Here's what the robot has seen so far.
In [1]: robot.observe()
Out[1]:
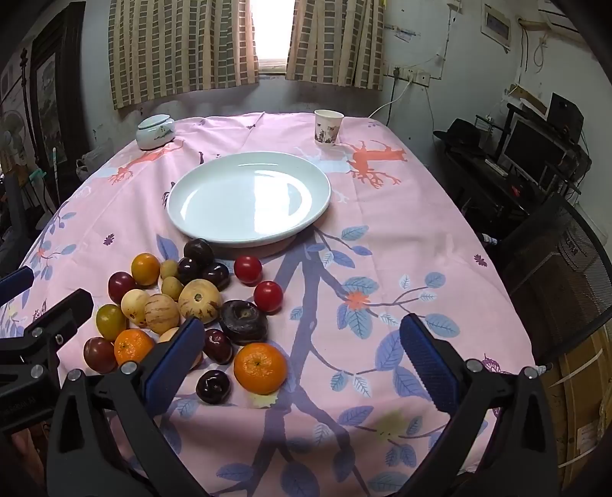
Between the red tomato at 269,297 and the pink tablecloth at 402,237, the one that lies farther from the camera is the pink tablecloth.
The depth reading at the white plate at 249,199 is three hundred sixty-five millimetres.
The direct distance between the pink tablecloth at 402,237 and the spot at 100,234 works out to five hundred two millimetres.
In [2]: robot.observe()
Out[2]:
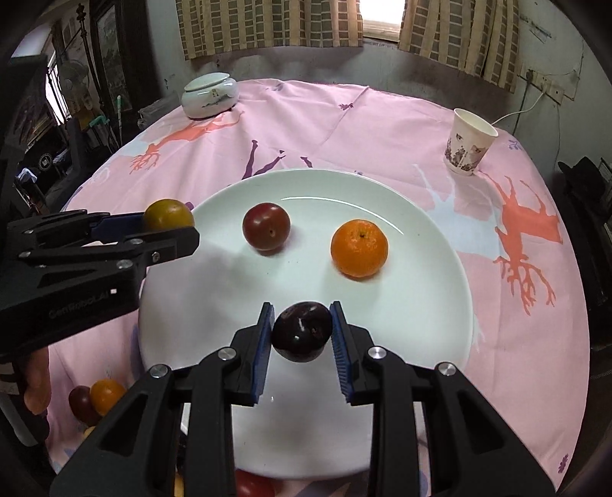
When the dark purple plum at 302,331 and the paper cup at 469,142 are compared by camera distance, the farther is the paper cup.
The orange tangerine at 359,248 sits one hundred sixty-eight millimetres from the camera.
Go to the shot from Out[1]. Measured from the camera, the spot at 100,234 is three hundred three millimetres away.
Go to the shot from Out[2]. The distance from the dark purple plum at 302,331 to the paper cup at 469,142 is three hundred nine millimetres.
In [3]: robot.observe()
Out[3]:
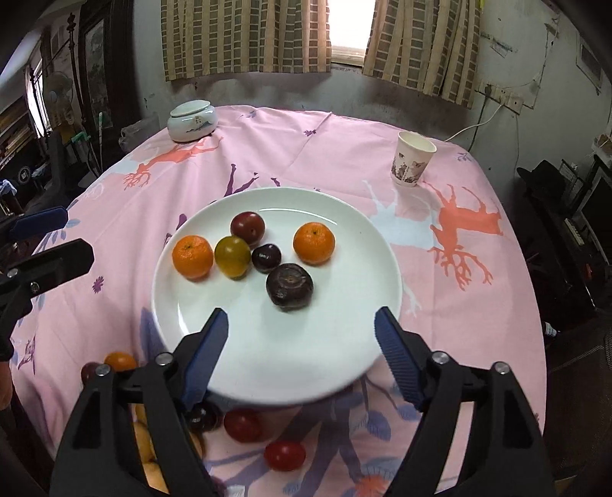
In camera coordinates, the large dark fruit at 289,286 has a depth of two hundred sixteen millimetres.
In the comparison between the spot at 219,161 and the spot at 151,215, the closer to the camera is the spot at 151,215.
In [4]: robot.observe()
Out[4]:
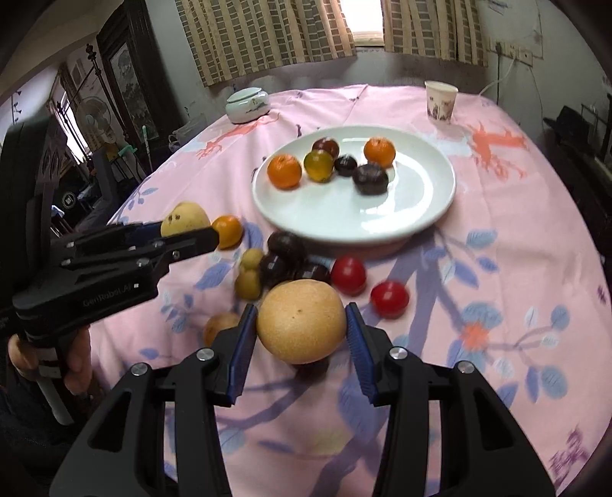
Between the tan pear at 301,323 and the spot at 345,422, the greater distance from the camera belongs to the spot at 345,422.
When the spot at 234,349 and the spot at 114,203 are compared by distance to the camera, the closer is the spot at 234,349.
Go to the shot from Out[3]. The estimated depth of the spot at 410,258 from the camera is two hundred seventy-two millimetres.
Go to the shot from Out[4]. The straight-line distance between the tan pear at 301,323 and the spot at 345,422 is one hundred one millimetres.
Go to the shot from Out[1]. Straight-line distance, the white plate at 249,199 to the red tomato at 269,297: one hundred ninety-six millimetres.
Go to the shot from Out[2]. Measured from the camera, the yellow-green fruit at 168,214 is one hundred thirty millimetres away.
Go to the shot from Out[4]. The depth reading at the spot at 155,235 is one hundred fifty millimetres.
